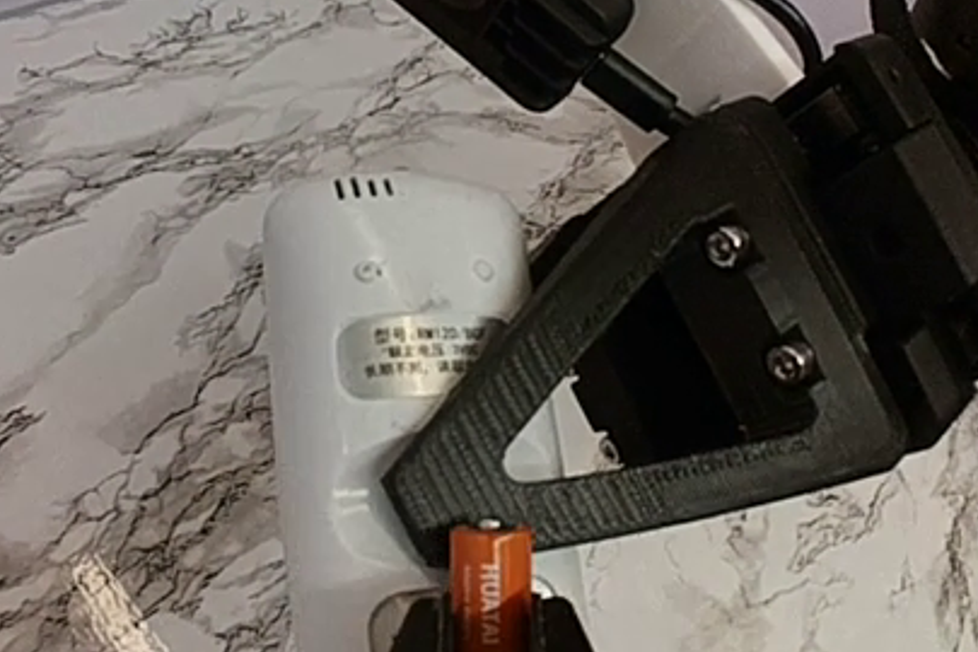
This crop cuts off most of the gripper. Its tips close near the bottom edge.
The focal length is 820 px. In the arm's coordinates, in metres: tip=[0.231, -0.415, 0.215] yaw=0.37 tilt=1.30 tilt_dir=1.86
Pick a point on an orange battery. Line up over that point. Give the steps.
Orange battery: pixel (486, 556)
Spot straight below the gripper: (491, 634)
Error right in the picture ≈ -0.003 m
Error up in the picture ≈ 0.006 m
Picture right, in the arm's axes = (cos(yaw), sin(yaw)) = (cos(0.37), sin(0.37)) = (0.932, 0.362)
Picture up, in the arm's axes = (-sin(yaw), cos(yaw)) = (-0.362, 0.932)
Move = error right * picture right + error up * picture up = -0.003 * (0.932, 0.362) + 0.006 * (-0.362, 0.932) = (-0.005, 0.005) m
Goal = tip + move = (0.231, -0.415) + (-0.005, 0.005) = (0.226, -0.410) m
Length of the move = sqrt((-0.005)^2 + 0.005^2) = 0.007 m
Lined up before moving (within 0.02 m)? 0.007 < 0.02, so yes
